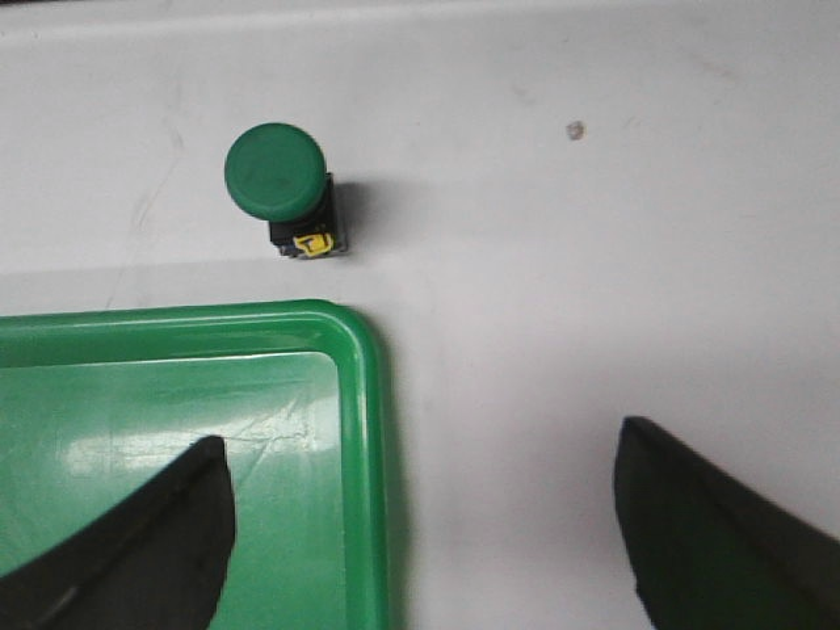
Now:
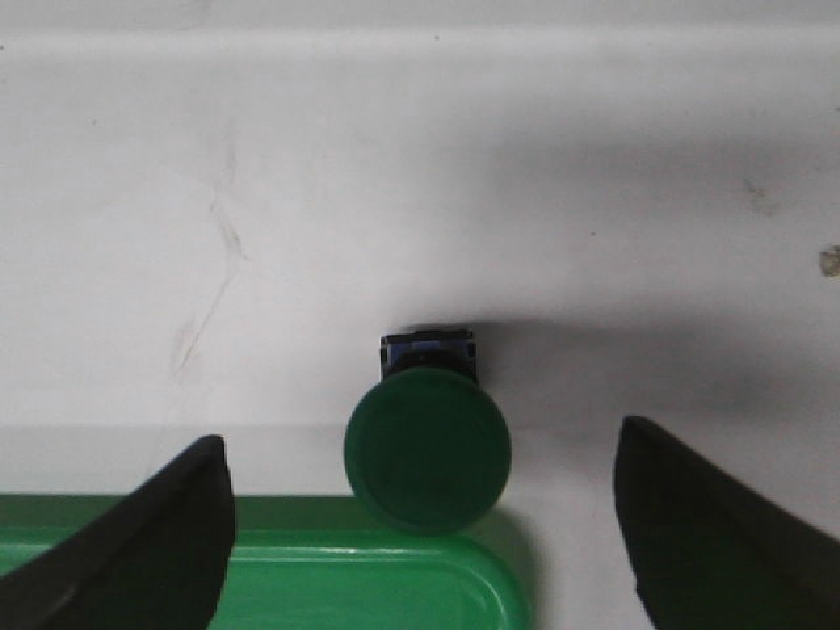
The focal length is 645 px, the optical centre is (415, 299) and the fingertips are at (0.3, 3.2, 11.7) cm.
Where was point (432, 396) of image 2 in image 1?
[276, 134]
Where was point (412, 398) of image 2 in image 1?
[264, 134]
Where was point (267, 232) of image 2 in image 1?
[201, 134]
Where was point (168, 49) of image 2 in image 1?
[142, 30]
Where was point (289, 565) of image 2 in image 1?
[199, 329]
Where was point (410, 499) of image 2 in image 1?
[263, 191]
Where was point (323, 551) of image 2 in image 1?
[222, 318]
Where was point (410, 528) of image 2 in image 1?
[265, 209]
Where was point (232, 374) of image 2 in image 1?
[174, 228]
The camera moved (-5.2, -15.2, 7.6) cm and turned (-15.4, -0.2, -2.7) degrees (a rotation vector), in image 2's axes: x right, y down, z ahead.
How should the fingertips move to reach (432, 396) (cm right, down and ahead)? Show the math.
Match in image 1: (276, 134)
Lens distortion: small
Without the rotation = (276, 134) rotated by (15.4, 0.2, 2.7) degrees = (275, -77)
Parallax in y = -77 - 396 = -473 px
Pixels from centre = -77 - 299 = -376 px
Depth = (focal length * move down - pixels from centre * move ahead) / parallax = (645 * (-15.2) - (-376) * 7.6) / (-473) = (-9804 - (-2857.6)) / (-473) = -6946.4 / (-473) = 14.7 cm
Right of the camera = (x - centre x) * depth / focal length = (432 - 415) * 14.7 / 645 = 0.4 cm
Down from the camera = (y - centre y) * depth / focal length = (396 - 299) * 14.7 / 645 = 2.2 cm
Offset = (right, down, depth) - fingertips = (0.4, 2.2, 14.7) - (0.3, 3.2, 11.7) = (0.1, -1.0, 3.0) cm
Would closing now pinch that exact spot? no
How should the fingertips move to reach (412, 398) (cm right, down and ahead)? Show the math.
Match in image 1: (264, 134)
Lens distortion: small
Without the rotation = (264, 134) rotated by (15.4, 0.2, 2.7) degrees = (262, -78)
Parallax in y = -78 - 398 = -476 px
Pixels from centre = -78 - 299 = -377 px
Depth = (focal length * move down - pixels from centre * move ahead) / parallax = (645 * (-15.2) - (-377) * 7.6) / (-476) = (-9804 - (-2865.2)) / (-476) = -6938.8 / (-476) = 14.6 cm
Right of the camera = (x - centre x) * depth / focal length = (412 - 415) * 14.6 / 645 = -0.1 cm
Down from the camera = (y - centre y) * depth / focal length = (398 - 299) * 14.6 / 645 = 2.2 cm
Offset = (right, down, depth) - fingertips = (-0.1, 2.2, 14.6) - (0.3, 3.2, 11.7) = (-0.4, -1.0, 2.9) cm
Would closing now pinch that exact spot? no
